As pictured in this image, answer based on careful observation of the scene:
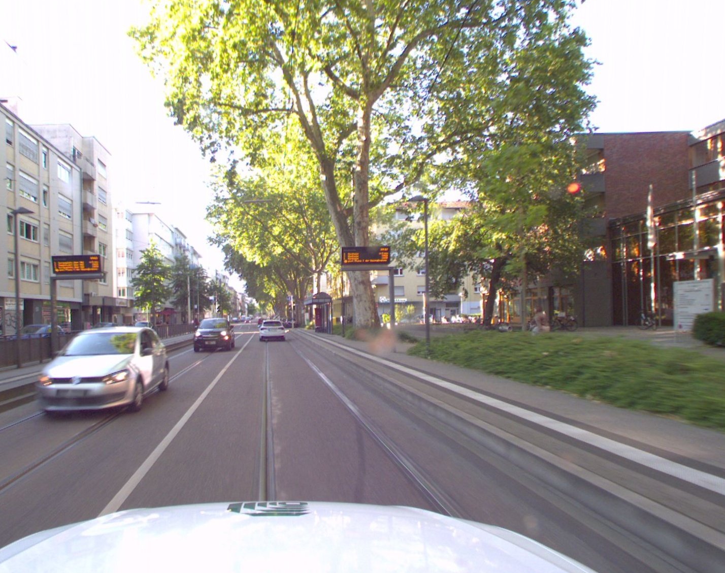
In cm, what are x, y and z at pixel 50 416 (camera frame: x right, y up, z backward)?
(-511, -210, -711)

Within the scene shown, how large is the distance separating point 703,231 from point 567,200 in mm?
6874

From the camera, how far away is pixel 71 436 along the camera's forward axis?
5.90 m

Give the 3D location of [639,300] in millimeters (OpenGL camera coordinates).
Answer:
(18415, -1133, -38897)

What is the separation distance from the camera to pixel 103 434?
6.06 metres

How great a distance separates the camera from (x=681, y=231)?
110 feet

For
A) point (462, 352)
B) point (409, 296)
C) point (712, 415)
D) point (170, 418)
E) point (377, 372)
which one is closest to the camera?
point (712, 415)

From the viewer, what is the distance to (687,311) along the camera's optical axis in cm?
2079

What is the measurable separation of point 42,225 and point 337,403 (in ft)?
109

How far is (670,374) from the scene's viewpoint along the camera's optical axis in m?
7.02

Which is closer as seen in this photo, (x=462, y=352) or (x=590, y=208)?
(x=462, y=352)

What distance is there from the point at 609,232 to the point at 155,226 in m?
55.7

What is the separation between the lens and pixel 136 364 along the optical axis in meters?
8.02

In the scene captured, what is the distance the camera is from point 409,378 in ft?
31.2

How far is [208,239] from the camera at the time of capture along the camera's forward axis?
240 feet

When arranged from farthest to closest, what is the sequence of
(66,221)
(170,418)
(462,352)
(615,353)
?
(66,221)
(462,352)
(615,353)
(170,418)

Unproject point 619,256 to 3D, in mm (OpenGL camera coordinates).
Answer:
(17092, 1874, -38844)

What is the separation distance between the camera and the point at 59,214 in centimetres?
3504

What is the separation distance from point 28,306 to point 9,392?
27835 millimetres

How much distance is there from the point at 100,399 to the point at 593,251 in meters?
34.8

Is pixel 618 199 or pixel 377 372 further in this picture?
pixel 618 199

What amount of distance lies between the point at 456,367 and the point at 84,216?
42.5 meters

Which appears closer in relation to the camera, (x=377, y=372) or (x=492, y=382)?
(x=492, y=382)
